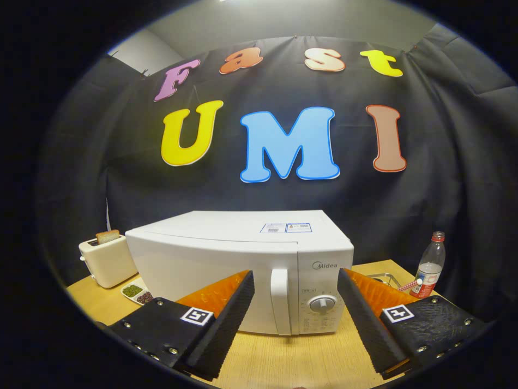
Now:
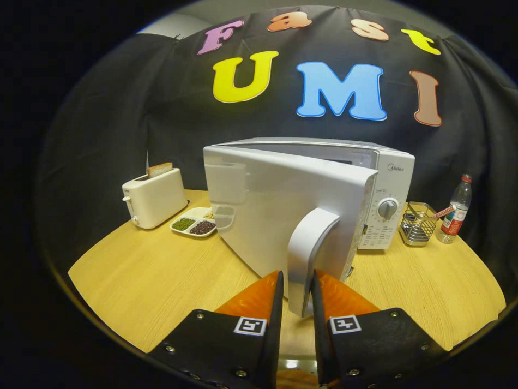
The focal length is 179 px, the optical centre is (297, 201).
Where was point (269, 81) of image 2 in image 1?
[211, 139]
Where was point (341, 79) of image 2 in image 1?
[287, 131]
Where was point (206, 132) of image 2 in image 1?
[158, 195]
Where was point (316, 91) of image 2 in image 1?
[260, 150]
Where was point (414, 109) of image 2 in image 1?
[372, 155]
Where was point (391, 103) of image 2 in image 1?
[345, 153]
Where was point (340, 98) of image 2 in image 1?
[286, 156]
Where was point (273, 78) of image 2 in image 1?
[217, 134]
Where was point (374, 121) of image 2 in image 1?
[325, 180]
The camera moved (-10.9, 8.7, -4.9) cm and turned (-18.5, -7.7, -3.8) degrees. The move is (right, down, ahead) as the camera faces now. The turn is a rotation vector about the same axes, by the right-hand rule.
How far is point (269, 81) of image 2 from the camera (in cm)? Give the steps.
Match in image 1: (211, 139)
Lens distortion: too large to triangulate
Depth: about 55.9 cm
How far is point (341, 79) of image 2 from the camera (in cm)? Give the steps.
Match in image 1: (287, 131)
Lens distortion: too large to triangulate
Depth: about 51.4 cm
